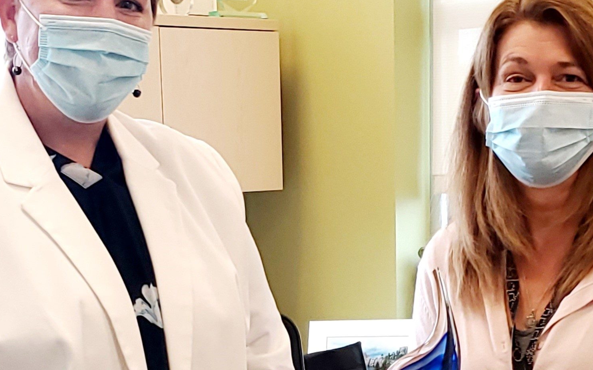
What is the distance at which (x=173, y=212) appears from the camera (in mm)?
1550

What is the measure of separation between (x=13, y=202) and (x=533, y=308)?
73 cm

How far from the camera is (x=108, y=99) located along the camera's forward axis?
154 centimetres

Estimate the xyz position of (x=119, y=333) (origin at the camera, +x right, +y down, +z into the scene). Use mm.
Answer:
(-216, 182, 1370)

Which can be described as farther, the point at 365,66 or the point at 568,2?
the point at 365,66

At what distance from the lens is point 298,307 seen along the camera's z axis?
12.3 feet

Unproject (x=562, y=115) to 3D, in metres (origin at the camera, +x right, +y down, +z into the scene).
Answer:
(0.38, -0.10, 1.59)

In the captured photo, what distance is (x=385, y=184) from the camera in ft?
11.5

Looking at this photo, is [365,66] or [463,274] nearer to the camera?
[463,274]

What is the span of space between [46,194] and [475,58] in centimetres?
68

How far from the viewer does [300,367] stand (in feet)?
6.76

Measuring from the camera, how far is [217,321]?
1.49 metres

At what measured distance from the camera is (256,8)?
149 inches

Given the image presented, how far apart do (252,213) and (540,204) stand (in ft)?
7.39

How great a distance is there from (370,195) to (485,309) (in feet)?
6.41

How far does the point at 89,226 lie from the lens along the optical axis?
1.44 meters

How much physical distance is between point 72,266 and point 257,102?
220cm

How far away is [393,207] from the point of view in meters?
3.48

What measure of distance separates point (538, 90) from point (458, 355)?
40cm

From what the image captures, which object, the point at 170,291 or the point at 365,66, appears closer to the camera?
the point at 170,291

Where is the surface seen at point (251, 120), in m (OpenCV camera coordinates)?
(-0.14, -0.20, 3.54)
